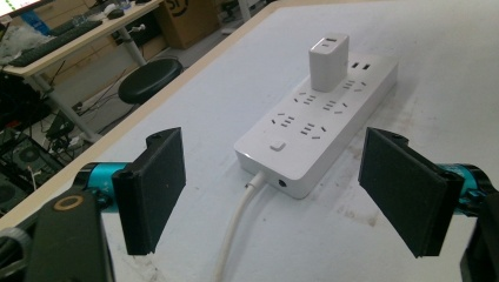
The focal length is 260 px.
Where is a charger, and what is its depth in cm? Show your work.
Position in the image: (328, 61)
Edge pixels: (328, 34), (328, 92)
Size in the image = 92 − 34 = 58 px
Actual size ≈ 6.3 cm
Depth = focal length × actual size / size in the image = 260 × 6.3 / 58 = 28.2 cm
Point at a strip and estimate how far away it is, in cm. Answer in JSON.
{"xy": [321, 126], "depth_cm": 25.7}
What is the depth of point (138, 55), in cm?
176.5
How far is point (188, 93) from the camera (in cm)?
44.4
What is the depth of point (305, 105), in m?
0.29
